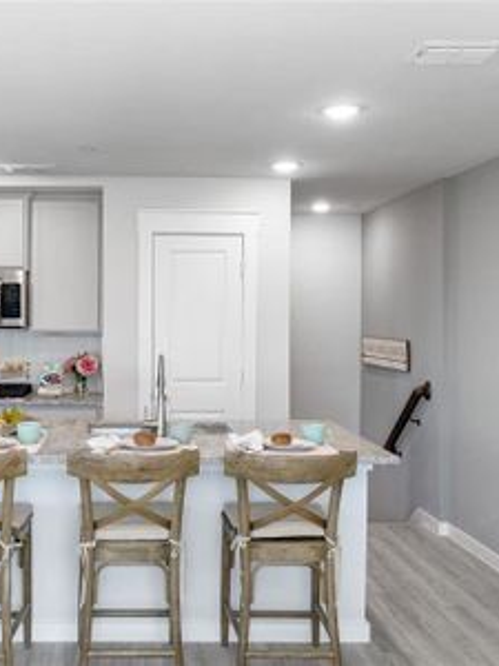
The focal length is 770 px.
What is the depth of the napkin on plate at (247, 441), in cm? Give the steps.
Opposite edges: (226, 440), (265, 440)
Real size ≈ 16.4 cm
Apparent size = 265 − 226 = 39 px
Depth = focal length × real size ÷ apparent size = 770 × 16.4 ÷ 39 = 323.8 cm
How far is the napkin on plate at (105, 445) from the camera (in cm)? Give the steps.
Opposite edges: (86, 443), (119, 443)
Real size ≈ 14.3 cm
Apparent size = 119 − 86 = 33 px
Depth = focal length × real size ÷ apparent size = 770 × 14.3 ÷ 33 = 333.7 cm
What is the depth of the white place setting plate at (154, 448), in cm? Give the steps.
Opposite edges: (116, 445), (181, 445)
Real size ≈ 27.2 cm
Apparent size = 181 − 116 = 65 px
Depth = focal length × real size ÷ apparent size = 770 × 27.2 ÷ 65 = 322.2 cm
